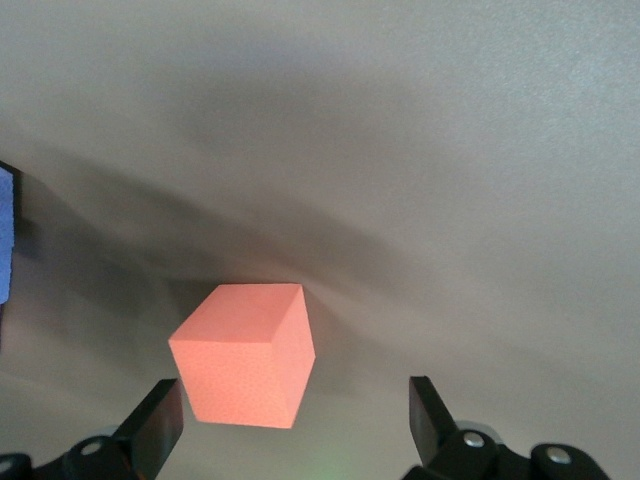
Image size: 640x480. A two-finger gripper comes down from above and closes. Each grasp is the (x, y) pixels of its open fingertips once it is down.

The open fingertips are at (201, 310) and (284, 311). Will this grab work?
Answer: No

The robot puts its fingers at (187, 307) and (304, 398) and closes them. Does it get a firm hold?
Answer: Yes

